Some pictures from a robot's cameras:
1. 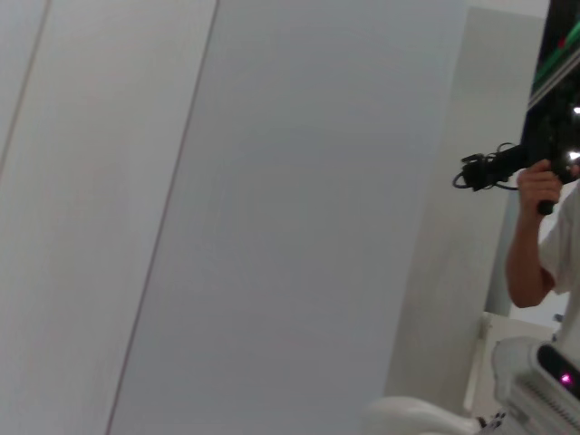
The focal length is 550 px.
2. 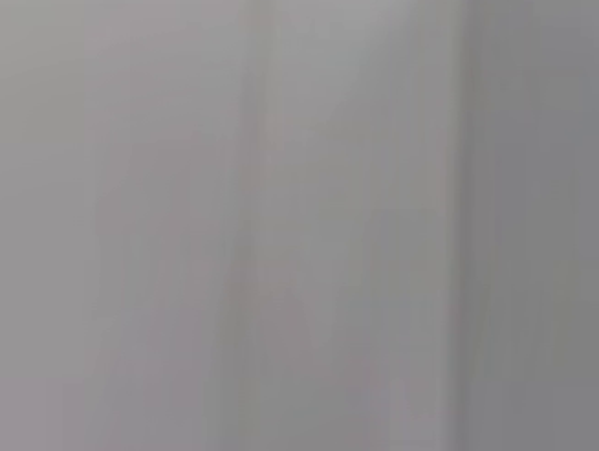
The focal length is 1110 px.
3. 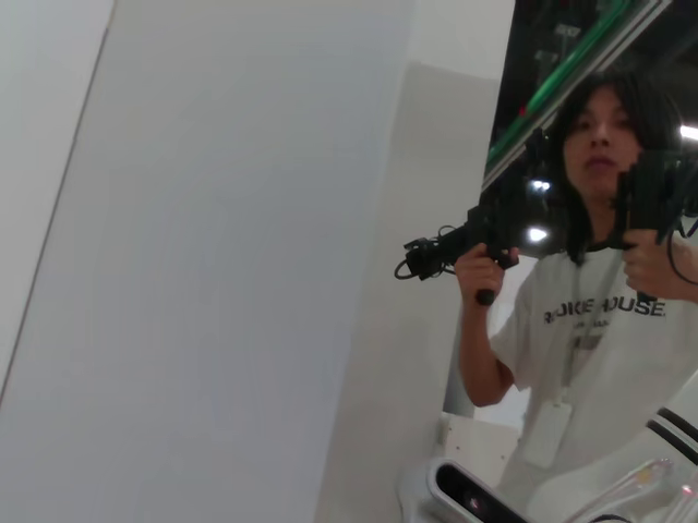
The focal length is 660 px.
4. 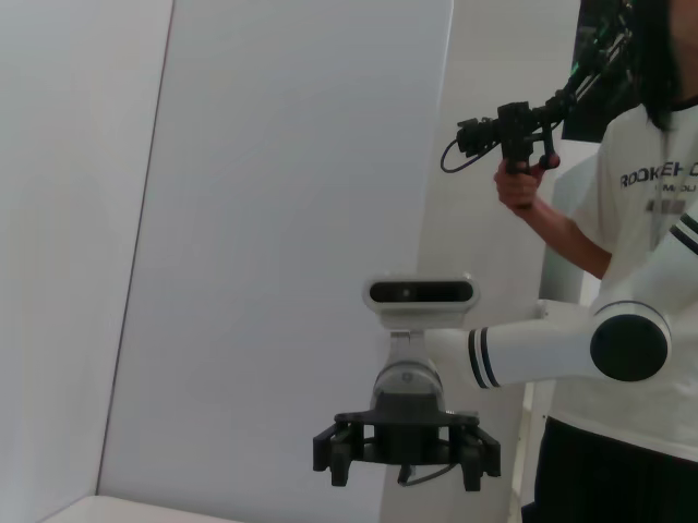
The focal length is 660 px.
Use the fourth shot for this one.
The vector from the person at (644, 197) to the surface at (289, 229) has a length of 59.1 centimeters.
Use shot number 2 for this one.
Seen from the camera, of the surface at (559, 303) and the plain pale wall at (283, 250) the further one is the surface at (559, 303).
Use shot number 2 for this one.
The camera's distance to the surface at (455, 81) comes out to 113.4 centimeters.
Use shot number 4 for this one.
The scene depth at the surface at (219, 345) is 90.9 centimeters.
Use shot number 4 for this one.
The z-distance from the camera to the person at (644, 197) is 108.9 centimeters.
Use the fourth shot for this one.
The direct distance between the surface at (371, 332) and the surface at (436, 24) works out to 44.3 centimeters.
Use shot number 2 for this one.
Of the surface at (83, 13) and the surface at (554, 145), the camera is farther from the surface at (554, 145).
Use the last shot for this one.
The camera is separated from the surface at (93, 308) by 83.4 centimeters.
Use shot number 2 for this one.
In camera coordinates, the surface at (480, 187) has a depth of 109.0 centimeters.
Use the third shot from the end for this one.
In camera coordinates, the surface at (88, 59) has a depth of 61.1 centimeters.
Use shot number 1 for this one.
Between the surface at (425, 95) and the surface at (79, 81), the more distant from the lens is the surface at (425, 95).
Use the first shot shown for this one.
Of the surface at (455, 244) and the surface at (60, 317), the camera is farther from the surface at (455, 244).
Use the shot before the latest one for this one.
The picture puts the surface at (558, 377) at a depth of 108.7 centimeters.
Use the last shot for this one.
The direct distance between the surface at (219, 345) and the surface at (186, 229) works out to 16.9 centimeters.
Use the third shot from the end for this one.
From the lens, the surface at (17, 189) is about 55.4 centimeters away.
